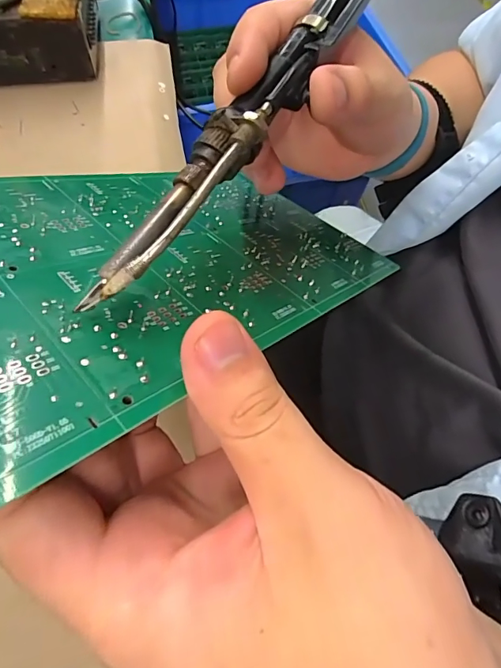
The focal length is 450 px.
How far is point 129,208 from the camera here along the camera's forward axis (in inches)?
8.01

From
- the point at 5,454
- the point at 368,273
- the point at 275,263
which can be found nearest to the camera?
the point at 5,454

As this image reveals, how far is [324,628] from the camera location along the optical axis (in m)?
0.12

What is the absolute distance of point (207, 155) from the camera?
149 mm

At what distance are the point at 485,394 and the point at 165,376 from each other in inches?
7.77

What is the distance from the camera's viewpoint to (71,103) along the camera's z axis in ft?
1.19

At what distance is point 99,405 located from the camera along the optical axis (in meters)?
0.12

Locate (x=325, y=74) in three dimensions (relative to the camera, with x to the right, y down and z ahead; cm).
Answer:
(3.0, -10.3, 15.6)

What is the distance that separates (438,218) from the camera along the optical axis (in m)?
0.29

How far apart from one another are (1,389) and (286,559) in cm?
7.8

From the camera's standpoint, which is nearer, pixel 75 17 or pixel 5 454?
pixel 5 454

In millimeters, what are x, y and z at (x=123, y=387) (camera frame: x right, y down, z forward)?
(-34, 12, 127)

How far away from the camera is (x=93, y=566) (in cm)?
12.5

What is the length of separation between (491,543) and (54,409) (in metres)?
0.18

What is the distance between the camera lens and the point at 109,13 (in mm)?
405

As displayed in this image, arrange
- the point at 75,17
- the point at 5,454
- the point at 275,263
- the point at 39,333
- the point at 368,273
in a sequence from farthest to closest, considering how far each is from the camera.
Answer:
the point at 75,17 → the point at 368,273 → the point at 275,263 → the point at 39,333 → the point at 5,454

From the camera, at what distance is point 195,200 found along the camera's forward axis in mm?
134

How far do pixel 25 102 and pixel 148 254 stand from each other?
347mm

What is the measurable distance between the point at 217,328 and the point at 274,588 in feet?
0.20

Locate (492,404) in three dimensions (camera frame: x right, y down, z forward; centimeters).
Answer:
(12.9, 3.2, 25.7)

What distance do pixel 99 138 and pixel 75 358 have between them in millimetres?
310

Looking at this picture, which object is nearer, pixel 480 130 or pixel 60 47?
pixel 480 130
